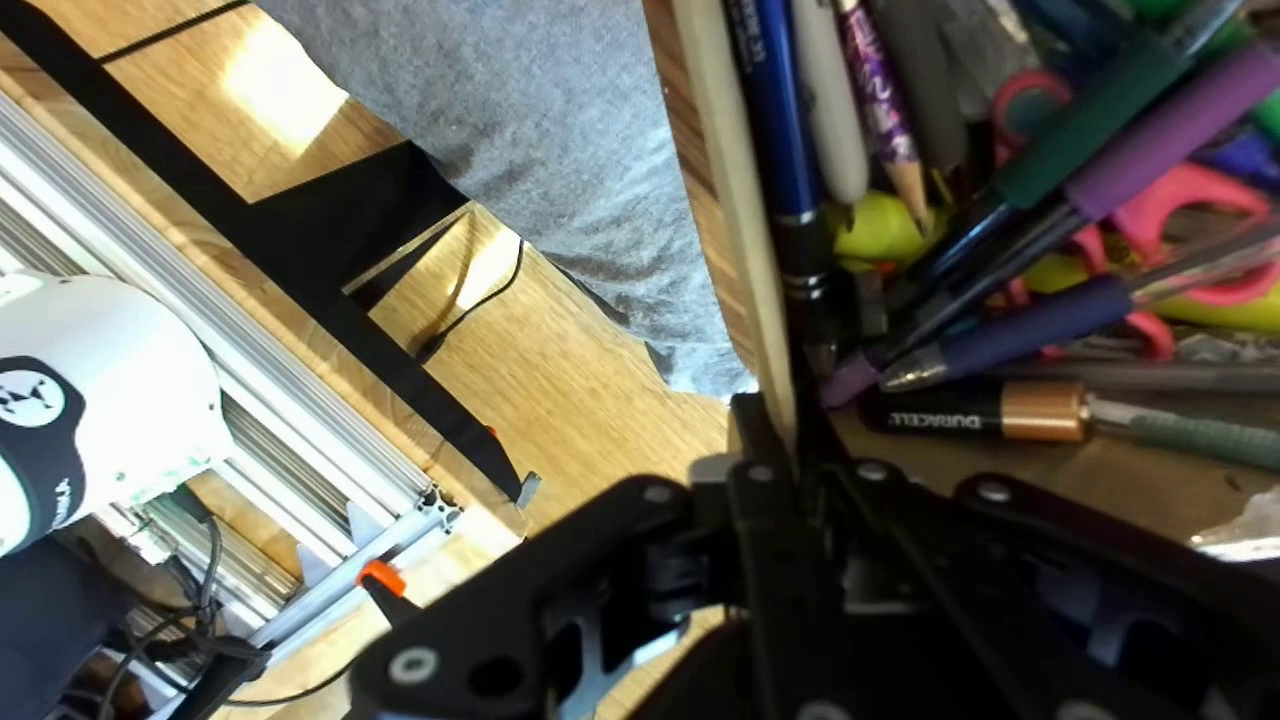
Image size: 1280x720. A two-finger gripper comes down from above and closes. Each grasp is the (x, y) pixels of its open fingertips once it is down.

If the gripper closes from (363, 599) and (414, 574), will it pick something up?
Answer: Yes

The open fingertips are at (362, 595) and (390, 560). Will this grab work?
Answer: Yes

